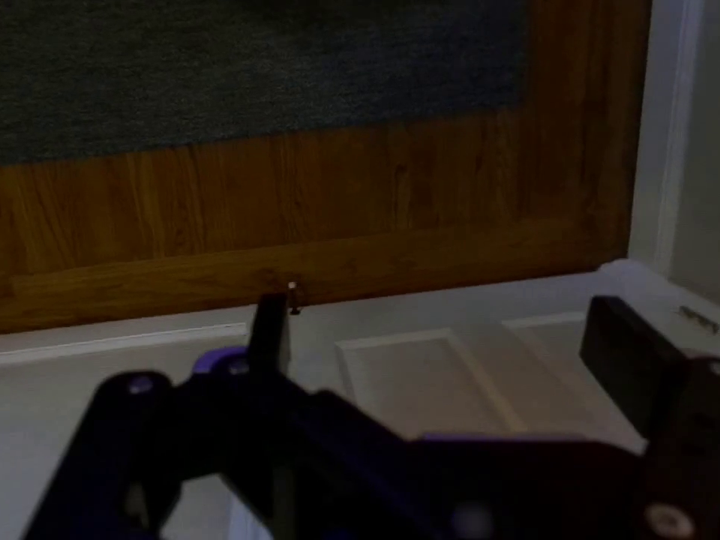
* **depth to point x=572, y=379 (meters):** 0.958
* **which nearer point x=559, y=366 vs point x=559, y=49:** point x=559, y=366
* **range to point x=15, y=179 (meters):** 1.144
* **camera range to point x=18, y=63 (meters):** 1.065
